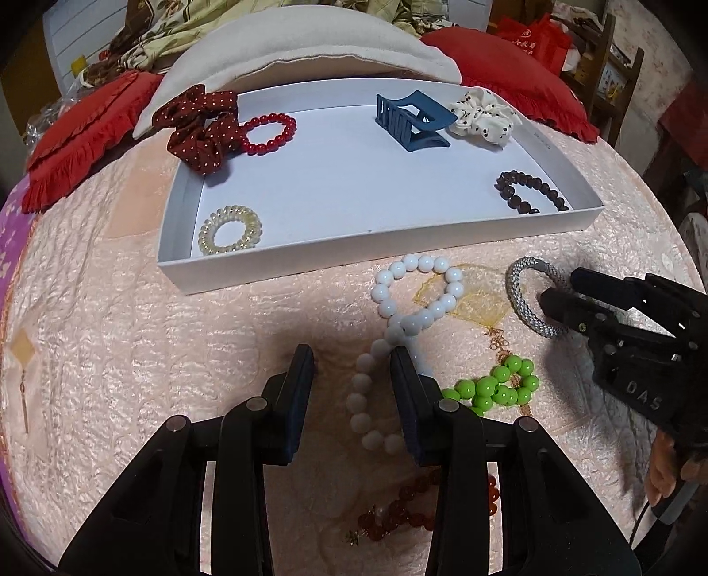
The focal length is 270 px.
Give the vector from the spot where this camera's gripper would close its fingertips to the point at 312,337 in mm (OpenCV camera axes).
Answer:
(-19, -12, 2)

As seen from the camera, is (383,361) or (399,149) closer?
(383,361)

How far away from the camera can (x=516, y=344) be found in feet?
0.436

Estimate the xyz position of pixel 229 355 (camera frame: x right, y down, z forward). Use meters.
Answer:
(-0.060, 0.033, 0.125)

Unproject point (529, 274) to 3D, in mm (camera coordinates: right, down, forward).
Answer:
(121, -10, 155)

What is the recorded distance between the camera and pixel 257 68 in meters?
0.216

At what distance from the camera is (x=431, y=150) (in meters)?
0.207

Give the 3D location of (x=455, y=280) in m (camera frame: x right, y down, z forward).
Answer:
(0.059, -0.006, 0.145)

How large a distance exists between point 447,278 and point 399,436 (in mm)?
89

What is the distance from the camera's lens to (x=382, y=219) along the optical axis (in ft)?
0.547

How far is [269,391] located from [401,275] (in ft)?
0.307

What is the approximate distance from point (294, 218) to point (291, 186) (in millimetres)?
32

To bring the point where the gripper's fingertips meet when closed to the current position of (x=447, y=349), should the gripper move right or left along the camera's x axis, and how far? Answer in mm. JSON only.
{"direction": "right", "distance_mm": 50}

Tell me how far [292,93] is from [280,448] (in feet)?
0.964

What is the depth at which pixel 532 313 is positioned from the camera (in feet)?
0.451

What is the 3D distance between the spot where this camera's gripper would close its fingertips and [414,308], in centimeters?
4.4

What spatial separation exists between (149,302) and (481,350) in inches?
7.72

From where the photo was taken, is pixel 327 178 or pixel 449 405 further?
pixel 327 178

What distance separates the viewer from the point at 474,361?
0.128 m

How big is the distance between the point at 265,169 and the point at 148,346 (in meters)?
0.150

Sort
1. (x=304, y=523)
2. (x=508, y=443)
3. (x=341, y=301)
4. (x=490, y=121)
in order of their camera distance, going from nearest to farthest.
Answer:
(x=508, y=443) < (x=304, y=523) < (x=341, y=301) < (x=490, y=121)

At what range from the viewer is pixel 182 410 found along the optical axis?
0.359 feet

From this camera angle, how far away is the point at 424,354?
130 mm

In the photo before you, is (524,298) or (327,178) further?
(327,178)

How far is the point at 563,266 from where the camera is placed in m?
0.160

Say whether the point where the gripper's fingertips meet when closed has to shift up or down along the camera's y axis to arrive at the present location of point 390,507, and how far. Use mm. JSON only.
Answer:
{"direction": "down", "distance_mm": 62}

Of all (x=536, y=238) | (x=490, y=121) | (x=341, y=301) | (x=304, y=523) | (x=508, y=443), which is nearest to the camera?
(x=508, y=443)
